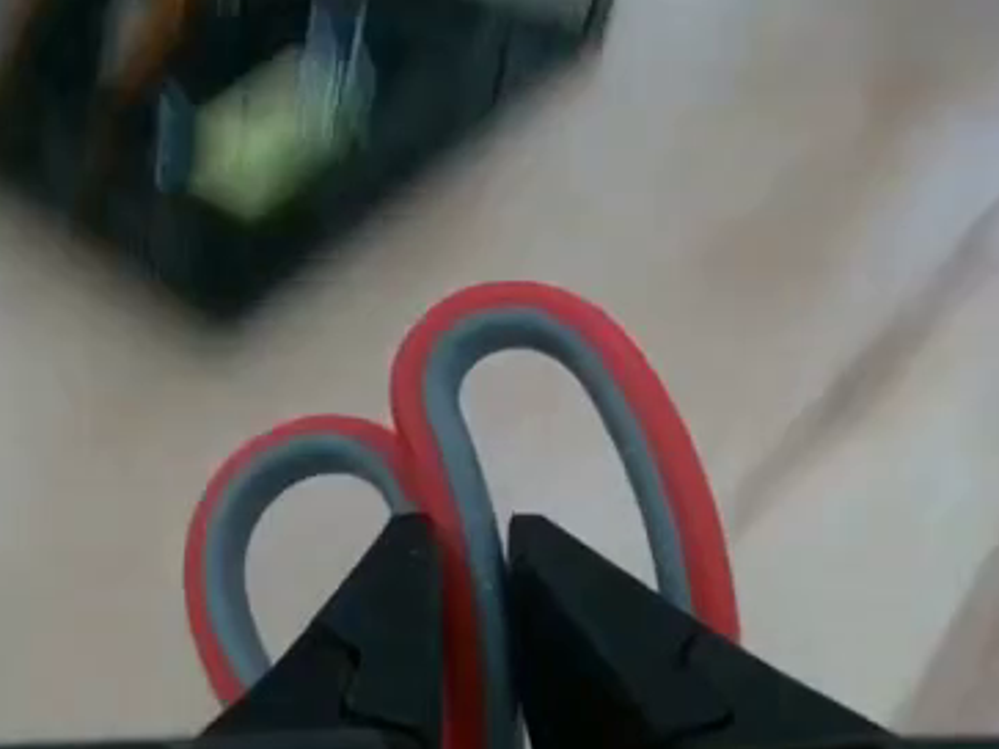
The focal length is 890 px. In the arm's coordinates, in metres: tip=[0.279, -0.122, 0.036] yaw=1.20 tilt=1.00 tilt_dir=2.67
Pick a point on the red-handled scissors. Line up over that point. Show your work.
Red-handled scissors: at (562, 439)
Where the gripper would land: (472, 544)
Error right in the image ≈ 0.038 m
Error up in the image ≈ 0.060 m
Image right, in the arm's axes = (cos(yaw), sin(yaw)) = (cos(1.20), sin(1.20)) = (0.362, 0.932)
Image up, in the arm's axes = (-sin(yaw), cos(yaw)) = (-0.932, 0.362)
Move = error right × image right + error up × image up = 0.038 × (0.362, 0.932) + 0.060 × (-0.932, 0.362) = (-0.042, 0.057) m
Target = tip + move = (0.279, -0.122) + (-0.042, 0.057) = (0.237, -0.065) m
Length of the move = √((-0.042)² + 0.057²) = 0.071 m
Lined up already (within 0.02 m)? 0.071 ≥ 0.02, so no
